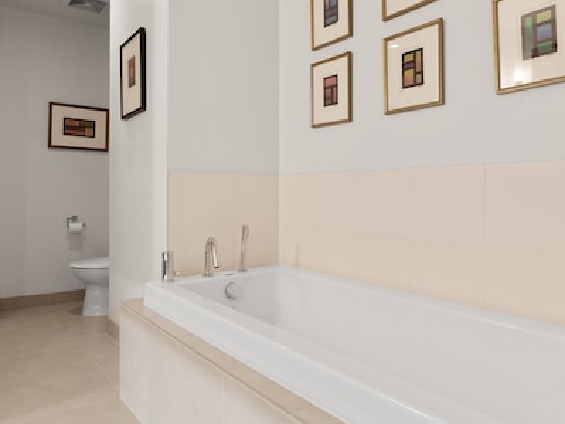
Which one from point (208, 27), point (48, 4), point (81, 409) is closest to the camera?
point (81, 409)

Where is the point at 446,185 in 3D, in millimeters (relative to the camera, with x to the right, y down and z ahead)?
(654, -110, 1808)

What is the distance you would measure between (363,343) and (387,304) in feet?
0.66

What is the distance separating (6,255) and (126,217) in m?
1.57

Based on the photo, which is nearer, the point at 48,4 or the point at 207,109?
the point at 207,109

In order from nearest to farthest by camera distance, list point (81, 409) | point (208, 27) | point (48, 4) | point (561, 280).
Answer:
point (561, 280) < point (81, 409) < point (208, 27) < point (48, 4)

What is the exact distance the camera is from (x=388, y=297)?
187 cm

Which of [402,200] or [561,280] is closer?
[561,280]

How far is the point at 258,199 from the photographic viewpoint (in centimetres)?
255

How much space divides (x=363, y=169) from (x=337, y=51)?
0.64 meters

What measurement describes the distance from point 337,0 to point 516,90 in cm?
106

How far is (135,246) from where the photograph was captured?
8.46ft

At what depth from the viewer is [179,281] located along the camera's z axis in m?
1.99

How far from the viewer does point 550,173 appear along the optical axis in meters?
1.52

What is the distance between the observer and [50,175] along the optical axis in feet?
12.2

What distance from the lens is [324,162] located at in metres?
2.35

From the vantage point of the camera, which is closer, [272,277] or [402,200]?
[402,200]

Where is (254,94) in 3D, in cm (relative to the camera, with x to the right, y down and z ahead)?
(-17, -68, 251)

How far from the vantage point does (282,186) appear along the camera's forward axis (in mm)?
2646

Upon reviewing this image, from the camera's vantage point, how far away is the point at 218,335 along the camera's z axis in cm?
141

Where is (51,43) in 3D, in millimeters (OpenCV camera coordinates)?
(-2059, -1500, 3696)

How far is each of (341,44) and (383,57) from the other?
304 millimetres

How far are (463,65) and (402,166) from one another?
467 millimetres
